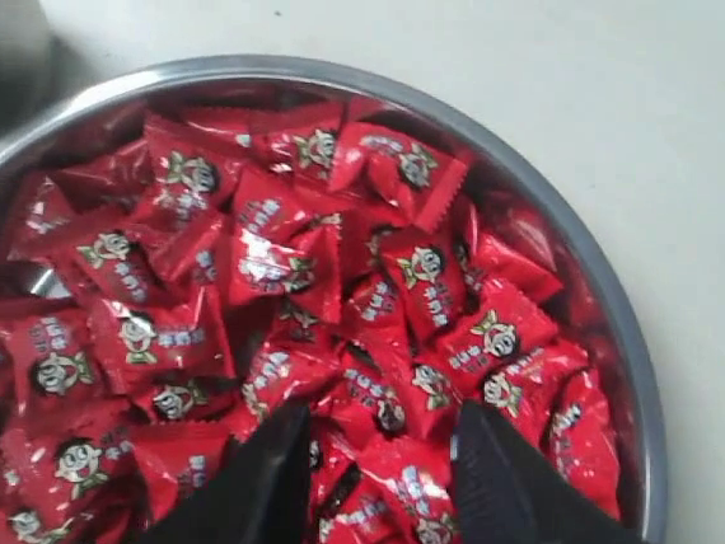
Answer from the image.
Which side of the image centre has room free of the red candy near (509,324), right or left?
left
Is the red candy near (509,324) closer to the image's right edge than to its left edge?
yes
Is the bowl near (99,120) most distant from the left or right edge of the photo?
right
